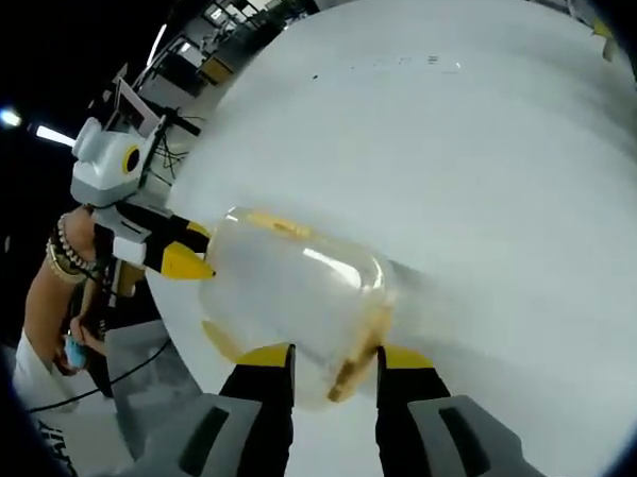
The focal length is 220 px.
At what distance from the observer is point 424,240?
0.172m

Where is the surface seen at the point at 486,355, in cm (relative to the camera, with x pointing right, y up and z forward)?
(12.5, -8.7, 11.7)

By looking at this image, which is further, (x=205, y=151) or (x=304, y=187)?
(x=205, y=151)

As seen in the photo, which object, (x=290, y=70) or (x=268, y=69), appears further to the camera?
(x=268, y=69)

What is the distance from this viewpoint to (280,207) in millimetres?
278

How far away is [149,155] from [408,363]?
0.794 meters

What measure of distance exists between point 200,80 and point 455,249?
6.341 meters

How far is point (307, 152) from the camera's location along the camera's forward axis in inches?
11.03

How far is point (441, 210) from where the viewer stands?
0.170 m

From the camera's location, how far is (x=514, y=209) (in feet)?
0.434

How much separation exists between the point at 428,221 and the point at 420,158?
0.216 feet

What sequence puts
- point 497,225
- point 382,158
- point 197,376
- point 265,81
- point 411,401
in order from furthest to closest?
point 265,81, point 197,376, point 382,158, point 497,225, point 411,401

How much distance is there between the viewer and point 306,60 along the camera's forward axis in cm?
39.9

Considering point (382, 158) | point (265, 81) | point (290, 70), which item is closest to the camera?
point (382, 158)

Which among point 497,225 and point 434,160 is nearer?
point 497,225

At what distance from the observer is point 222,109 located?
58.4cm

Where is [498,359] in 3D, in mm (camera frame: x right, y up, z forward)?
(134, -90, 110)

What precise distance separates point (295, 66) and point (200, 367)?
644mm

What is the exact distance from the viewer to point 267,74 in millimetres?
489

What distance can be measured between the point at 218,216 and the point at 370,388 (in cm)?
34.2

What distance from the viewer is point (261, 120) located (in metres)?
0.390

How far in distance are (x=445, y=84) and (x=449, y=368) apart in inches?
11.94

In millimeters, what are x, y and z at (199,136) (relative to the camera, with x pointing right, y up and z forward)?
(-406, 348, 632)
